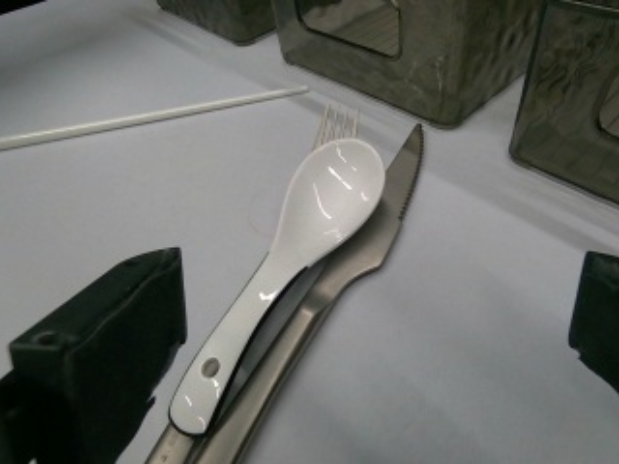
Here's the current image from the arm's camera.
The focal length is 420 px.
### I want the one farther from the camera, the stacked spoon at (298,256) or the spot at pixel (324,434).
The more distant is the stacked spoon at (298,256).

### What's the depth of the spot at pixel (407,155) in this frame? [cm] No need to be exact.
21 centimetres, roughly.

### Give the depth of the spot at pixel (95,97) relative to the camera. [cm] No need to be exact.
I'd say 31 centimetres.

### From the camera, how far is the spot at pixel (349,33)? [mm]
Maybe 321 millimetres.

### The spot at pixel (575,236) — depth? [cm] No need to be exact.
17 centimetres, roughly.

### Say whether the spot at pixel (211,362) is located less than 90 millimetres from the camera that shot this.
no

